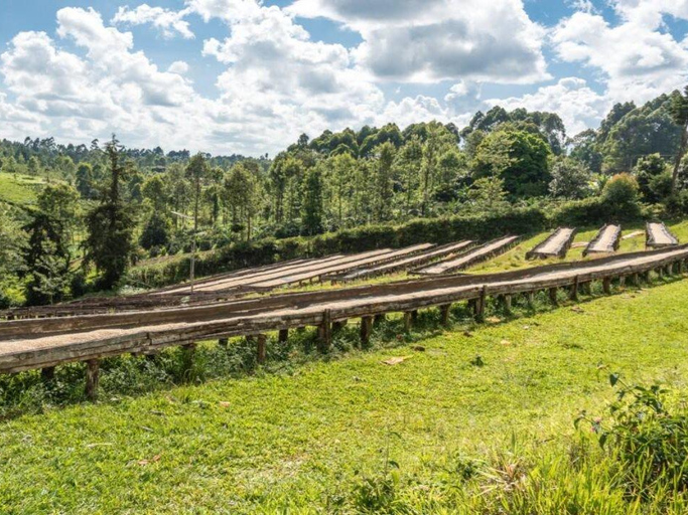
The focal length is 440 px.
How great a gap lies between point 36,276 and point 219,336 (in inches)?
1784

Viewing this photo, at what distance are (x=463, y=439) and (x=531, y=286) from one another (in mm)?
10143

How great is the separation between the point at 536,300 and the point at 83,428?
565 inches

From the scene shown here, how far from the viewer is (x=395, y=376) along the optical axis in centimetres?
934

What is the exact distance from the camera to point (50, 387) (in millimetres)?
7423

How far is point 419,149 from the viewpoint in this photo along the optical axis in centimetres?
7134

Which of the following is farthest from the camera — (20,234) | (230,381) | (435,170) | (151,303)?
(435,170)

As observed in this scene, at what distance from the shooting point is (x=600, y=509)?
3579 millimetres

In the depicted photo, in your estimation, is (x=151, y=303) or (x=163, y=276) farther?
(x=163, y=276)

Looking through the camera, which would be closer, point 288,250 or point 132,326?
point 132,326

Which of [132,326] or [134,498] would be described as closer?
[134,498]

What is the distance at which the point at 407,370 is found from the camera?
31.8ft

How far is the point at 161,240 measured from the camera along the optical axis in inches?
2959

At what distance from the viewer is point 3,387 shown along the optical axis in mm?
7185

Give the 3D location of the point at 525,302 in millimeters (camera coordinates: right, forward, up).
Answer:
(6335, 15596, -1567)

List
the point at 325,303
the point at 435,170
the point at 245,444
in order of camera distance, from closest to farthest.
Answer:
1. the point at 245,444
2. the point at 325,303
3. the point at 435,170

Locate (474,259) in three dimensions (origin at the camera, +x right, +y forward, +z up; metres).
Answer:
(9.73, 33.11, -0.11)

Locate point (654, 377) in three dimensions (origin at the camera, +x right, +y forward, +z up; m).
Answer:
(5.74, 8.30, -2.23)

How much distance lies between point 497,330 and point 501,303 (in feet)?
7.88

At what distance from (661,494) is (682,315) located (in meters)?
13.3

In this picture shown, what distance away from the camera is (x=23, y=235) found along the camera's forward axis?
43.3 meters

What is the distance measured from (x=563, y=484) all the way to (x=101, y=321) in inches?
516

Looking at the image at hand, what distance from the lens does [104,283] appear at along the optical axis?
153 ft
